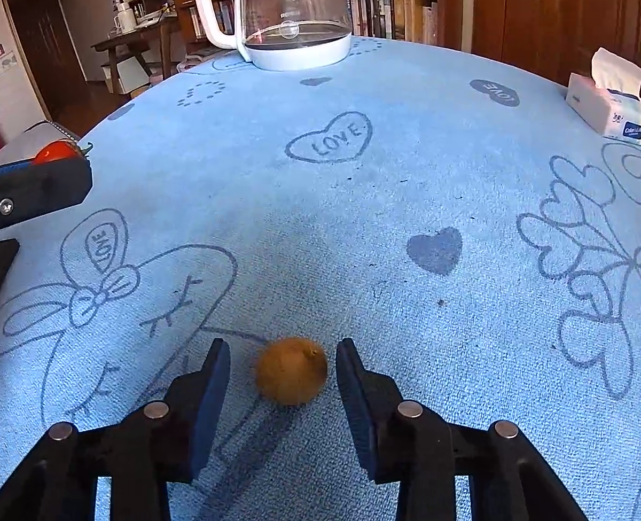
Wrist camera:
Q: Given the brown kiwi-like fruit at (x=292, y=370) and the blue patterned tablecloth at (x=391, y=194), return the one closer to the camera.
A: The closer one is the brown kiwi-like fruit.
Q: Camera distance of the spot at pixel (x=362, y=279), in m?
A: 0.163m.
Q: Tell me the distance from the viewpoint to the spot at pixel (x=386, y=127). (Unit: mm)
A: The camera is 255mm from the spot at pixel (x=386, y=127).
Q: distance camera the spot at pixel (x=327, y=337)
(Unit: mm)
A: Roughly 145mm from the viewpoint.
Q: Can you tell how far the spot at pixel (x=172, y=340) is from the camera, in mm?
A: Approximately 143mm.
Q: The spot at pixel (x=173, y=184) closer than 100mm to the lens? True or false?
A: false
